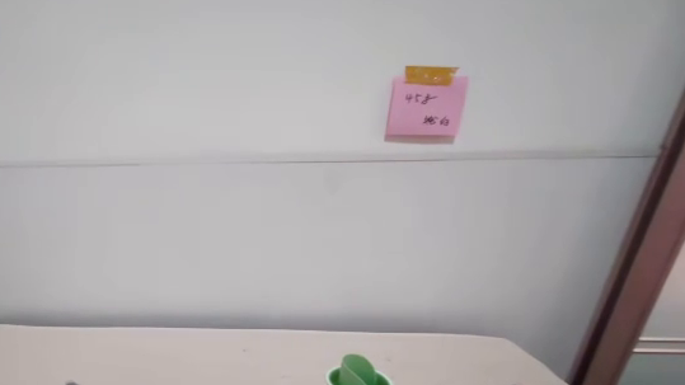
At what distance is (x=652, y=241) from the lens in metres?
1.024

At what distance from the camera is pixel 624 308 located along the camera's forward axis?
41.35 inches

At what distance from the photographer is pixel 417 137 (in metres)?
0.904

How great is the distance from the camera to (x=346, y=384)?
0.326m

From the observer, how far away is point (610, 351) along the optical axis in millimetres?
1069

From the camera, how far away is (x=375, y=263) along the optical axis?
1.091m

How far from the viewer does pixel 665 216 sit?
1000mm

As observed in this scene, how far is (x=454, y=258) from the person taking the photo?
3.514ft

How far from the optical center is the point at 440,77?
0.897 metres
